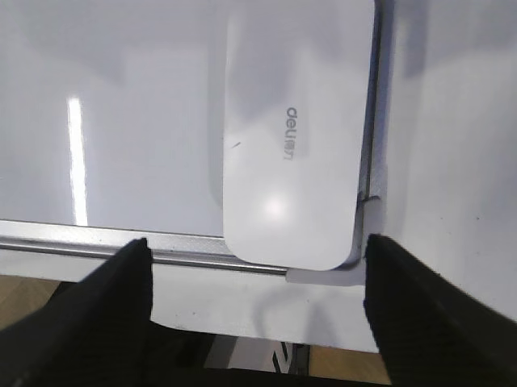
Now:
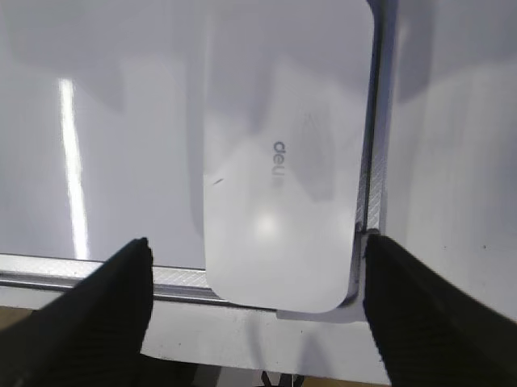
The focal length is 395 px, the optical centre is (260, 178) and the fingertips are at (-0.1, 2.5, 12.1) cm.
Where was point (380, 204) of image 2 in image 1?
[381, 173]
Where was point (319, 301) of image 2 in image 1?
[325, 257]
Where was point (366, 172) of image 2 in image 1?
[368, 143]
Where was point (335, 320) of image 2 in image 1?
[339, 284]
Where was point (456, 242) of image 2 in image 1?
[452, 212]
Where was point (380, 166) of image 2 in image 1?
[381, 138]
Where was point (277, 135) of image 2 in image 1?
[290, 102]
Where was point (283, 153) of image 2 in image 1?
[295, 118]
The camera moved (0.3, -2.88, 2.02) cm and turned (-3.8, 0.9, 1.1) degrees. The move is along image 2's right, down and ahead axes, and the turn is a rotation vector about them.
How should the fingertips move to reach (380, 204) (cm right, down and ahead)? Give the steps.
Match in image 1: (381, 173)
Lens distortion: small
With the camera's turn undone = (381, 173) rotated by (3.8, -0.9, -1.1) degrees = (374, 145)
Disparity in y = 145 - 204 = -59 px
Pixels from centre = 145 - 178 = -33 px
Depth = (focal length * move down - pixels from centre * move ahead) / disparity = (395 * (-2.88) - (-33) * 2.02) / (-59) = (-1137.6 - (-66.66)) / (-59) = -1070.94 / (-59) = 18.2 cm
Right of the camera = (x - centre x) * depth / focal length = (380 - 260) * 18.2 / 395 = 5.5 cm
Down from the camera = (y - centre y) * depth / focal length = (204 - 178) * 18.2 / 395 = 1.2 cm
From the fingertips = (right, down, depth) - fingertips = (5.5, 1.2, 18.2) - (-0.1, 2.5, 12.1) = (5.6, -1.3, 6.1) cm
Between the fingers? no
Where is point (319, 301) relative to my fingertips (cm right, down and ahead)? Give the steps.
Match in image 1: (325, 257)
Lens distortion: small
With the camera's turn undone = (325, 257) rotated by (3.8, -0.9, -1.1) degrees = (319, 229)
Disparity in y = 229 - 301 = -72 px
Pixels from centre = 229 - 178 = 51 px
Depth = (focal length * move down - pixels from centre * move ahead) / disparity = (395 * (-2.88) - 51 * 2.02) / (-72) = (-1137.6 - 103.02) / (-72) = -1240.62 / (-72) = 17.2 cm
Right of the camera = (x - centre x) * depth / focal length = (319 - 260) * 17.2 / 395 = 2.6 cm
Down from the camera = (y - centre y) * depth / focal length = (301 - 178) * 17.2 / 395 = 5.4 cm
From the fingertips = (right, down, depth) - fingertips = (2.6, 5.4, 17.2) - (-0.1, 2.5, 12.1) = (2.7, 2.9, 5.1) cm
Between the fingers? no
